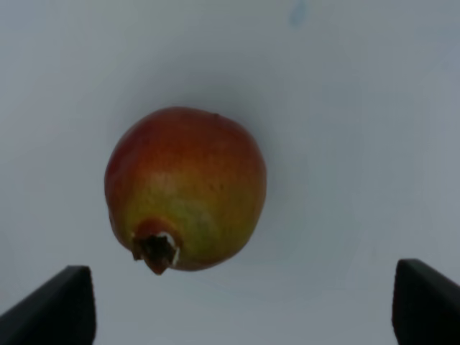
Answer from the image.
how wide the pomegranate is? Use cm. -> 7.4
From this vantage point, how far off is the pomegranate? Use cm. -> 17.8
